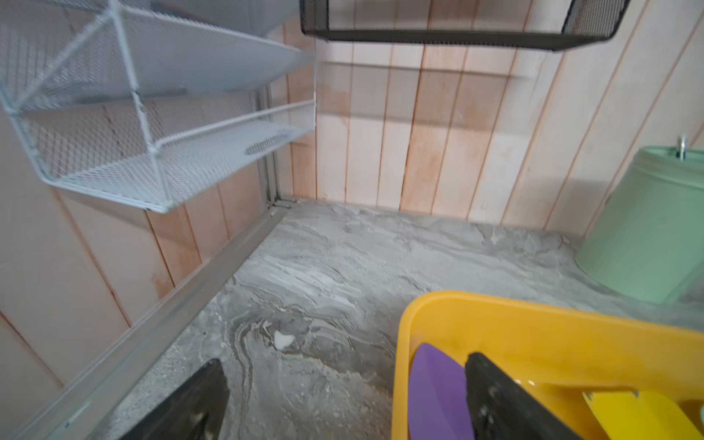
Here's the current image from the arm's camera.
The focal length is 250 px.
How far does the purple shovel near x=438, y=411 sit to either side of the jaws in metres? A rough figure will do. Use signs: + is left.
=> -0.06
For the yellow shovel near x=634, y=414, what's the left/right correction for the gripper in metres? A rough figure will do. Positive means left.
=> -0.21
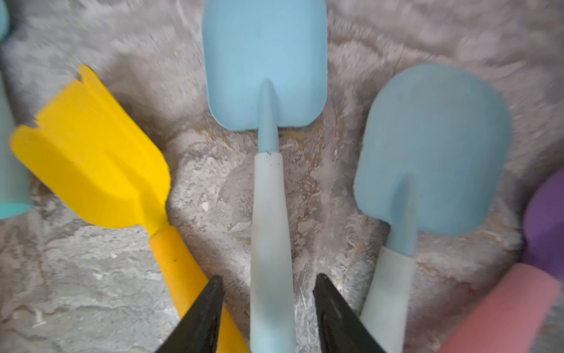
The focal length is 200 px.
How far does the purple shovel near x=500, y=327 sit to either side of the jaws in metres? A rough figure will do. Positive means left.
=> -0.12
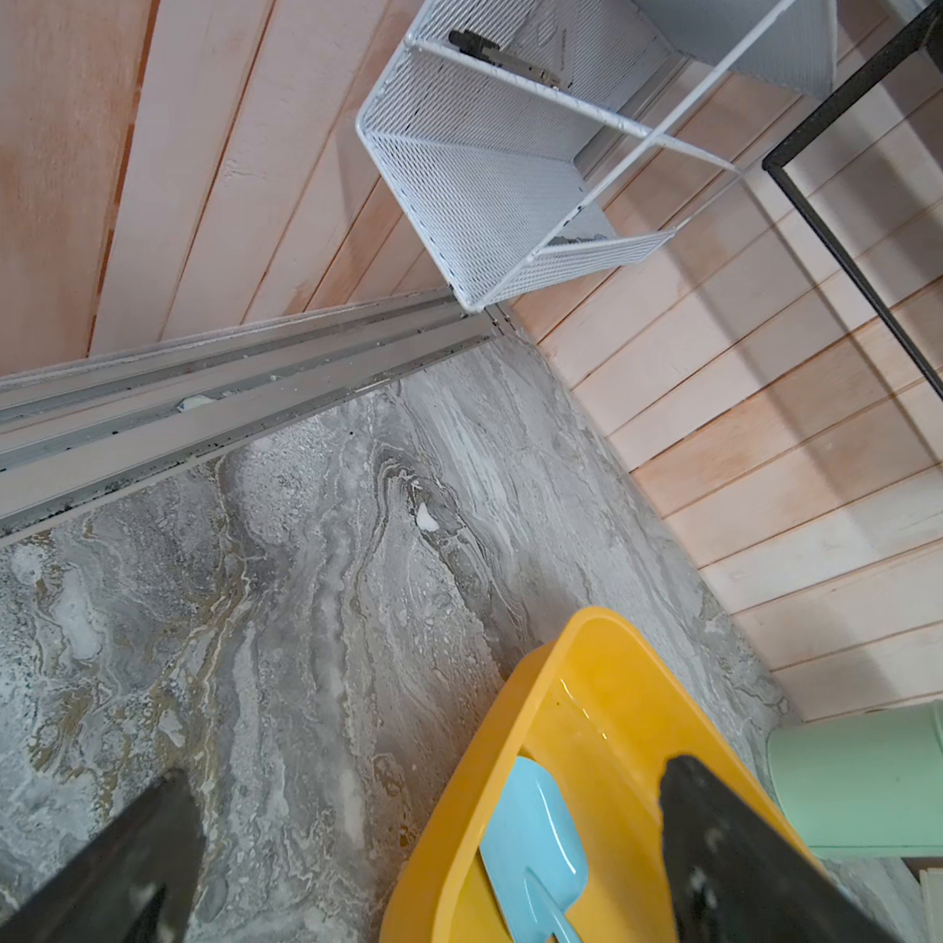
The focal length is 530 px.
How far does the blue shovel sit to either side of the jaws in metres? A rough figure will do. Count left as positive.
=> -0.05
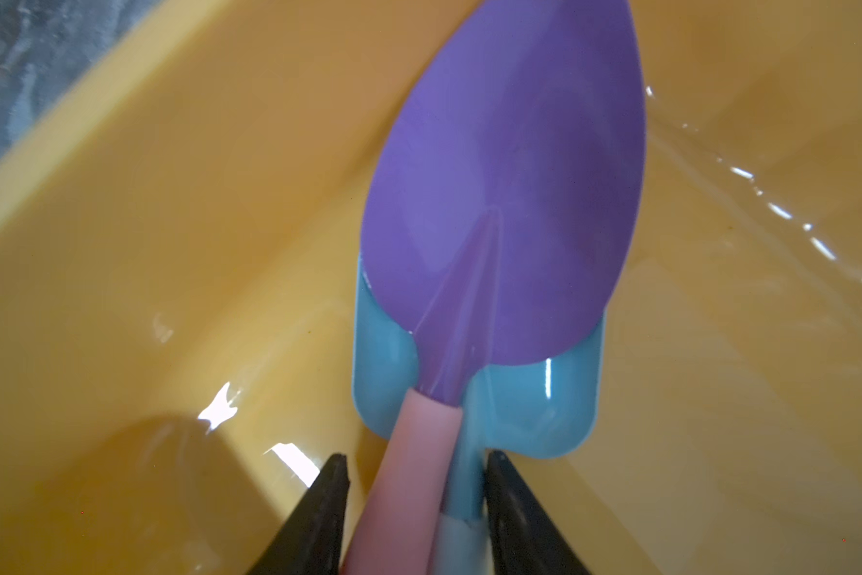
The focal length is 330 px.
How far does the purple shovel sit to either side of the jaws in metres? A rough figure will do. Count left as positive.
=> -0.02
